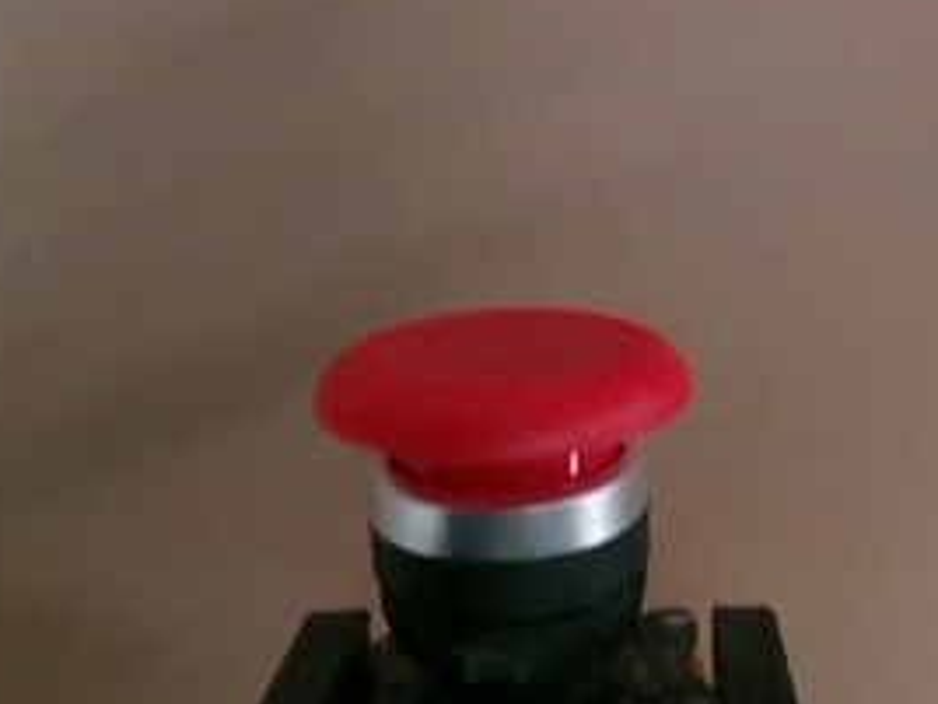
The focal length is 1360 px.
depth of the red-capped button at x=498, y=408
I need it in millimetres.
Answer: Close to 136mm.
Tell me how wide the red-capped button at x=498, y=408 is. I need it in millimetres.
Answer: About 40mm, judging by the image.
